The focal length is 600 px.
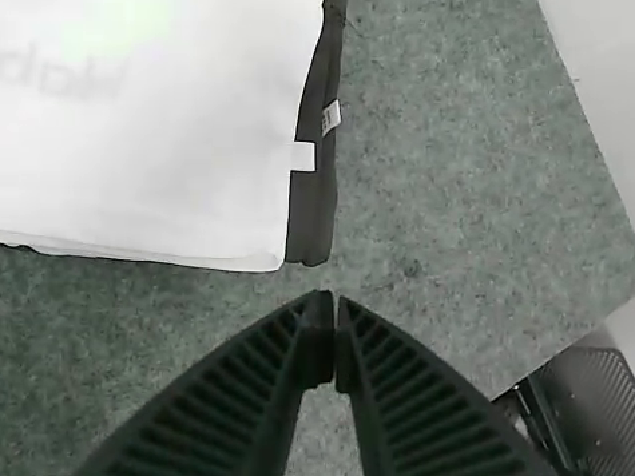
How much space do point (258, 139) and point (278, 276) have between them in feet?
0.316

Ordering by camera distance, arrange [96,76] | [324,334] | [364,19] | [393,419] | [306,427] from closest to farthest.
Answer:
[393,419], [324,334], [96,76], [306,427], [364,19]

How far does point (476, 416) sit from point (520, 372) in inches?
13.21

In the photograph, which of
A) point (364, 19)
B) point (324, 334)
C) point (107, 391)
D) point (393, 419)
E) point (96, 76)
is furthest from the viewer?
point (364, 19)

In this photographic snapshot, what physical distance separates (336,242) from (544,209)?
168 mm

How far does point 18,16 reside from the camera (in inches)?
9.98

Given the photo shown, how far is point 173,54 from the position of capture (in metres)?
0.273

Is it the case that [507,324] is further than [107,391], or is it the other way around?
[507,324]

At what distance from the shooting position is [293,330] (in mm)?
123

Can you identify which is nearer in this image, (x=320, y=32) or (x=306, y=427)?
(x=320, y=32)

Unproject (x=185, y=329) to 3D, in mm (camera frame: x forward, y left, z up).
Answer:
(327, 69, -48)

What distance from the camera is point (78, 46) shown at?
0.263 meters

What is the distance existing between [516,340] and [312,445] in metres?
0.158

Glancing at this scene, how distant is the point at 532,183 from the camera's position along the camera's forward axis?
0.425 m

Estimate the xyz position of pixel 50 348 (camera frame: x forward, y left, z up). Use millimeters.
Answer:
(303, 126, -52)

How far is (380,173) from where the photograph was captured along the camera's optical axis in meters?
0.379

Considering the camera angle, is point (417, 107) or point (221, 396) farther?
point (417, 107)

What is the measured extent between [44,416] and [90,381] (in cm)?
2.4

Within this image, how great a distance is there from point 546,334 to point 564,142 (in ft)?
0.478

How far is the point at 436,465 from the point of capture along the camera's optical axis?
0.085 metres

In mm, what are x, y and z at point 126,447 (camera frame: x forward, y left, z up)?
(89, 27, -29)

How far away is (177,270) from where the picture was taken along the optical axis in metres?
0.328

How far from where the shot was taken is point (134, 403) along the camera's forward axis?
1.031 feet
